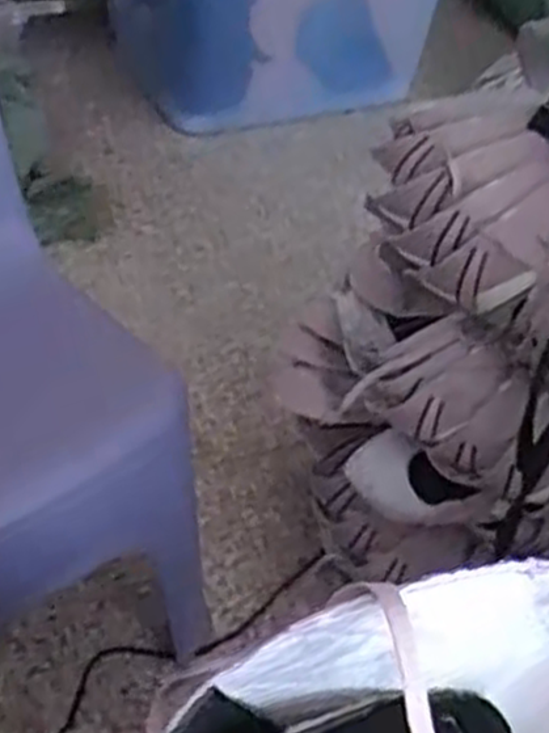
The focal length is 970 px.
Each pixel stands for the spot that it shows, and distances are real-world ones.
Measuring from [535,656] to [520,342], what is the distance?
1.226 feet

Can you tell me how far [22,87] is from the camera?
59.85 inches

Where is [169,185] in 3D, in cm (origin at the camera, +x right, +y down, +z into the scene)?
(-16.8, -29.1, 154.6)

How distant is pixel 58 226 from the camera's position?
1.40 metres

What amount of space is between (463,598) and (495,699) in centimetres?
4.5

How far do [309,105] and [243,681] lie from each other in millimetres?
1457

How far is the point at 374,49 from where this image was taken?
1.67m

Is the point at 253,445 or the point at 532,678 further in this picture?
the point at 253,445

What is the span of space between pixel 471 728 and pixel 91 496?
0.41 metres

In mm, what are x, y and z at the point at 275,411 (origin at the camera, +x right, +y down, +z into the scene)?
(1, 55, 1226)

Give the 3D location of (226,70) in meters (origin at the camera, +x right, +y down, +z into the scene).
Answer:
(-0.080, -0.490, 1.588)

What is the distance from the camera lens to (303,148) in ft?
5.29

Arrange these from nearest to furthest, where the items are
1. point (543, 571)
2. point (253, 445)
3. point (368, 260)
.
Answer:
point (543, 571)
point (368, 260)
point (253, 445)

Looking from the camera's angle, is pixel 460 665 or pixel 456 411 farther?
pixel 456 411

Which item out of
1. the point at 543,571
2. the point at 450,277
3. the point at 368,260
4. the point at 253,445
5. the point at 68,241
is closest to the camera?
the point at 543,571

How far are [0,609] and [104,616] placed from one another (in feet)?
0.87

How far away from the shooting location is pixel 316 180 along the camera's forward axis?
153.9 cm

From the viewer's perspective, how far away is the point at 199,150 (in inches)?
63.89

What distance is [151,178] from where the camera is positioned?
1.55 metres

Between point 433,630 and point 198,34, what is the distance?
1.33 m

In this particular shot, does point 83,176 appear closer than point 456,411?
No

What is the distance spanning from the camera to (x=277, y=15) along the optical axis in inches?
60.58

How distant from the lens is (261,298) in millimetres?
1374
